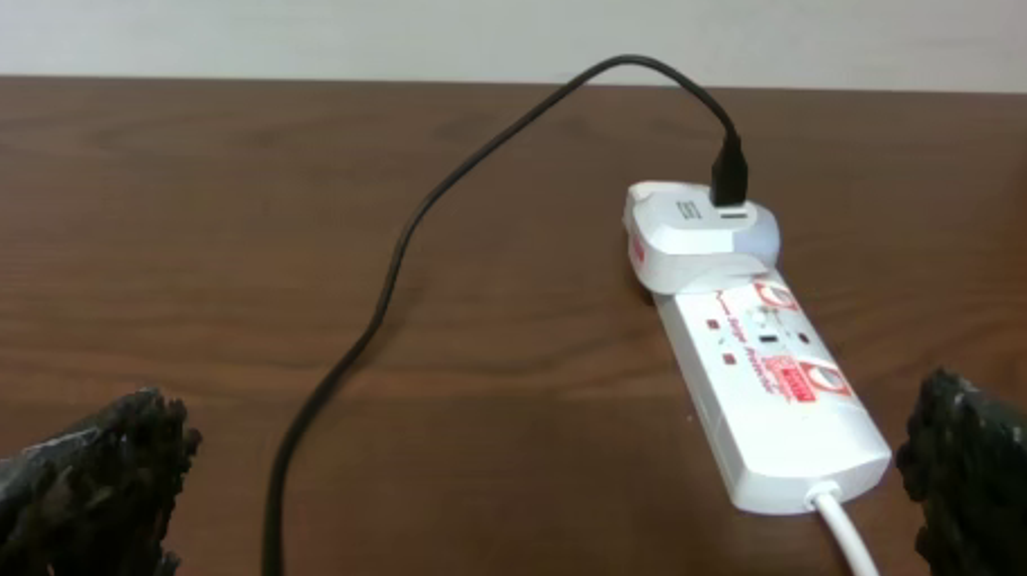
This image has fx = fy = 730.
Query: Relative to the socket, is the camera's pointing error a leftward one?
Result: Yes.
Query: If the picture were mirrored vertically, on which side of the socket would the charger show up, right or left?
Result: Left.
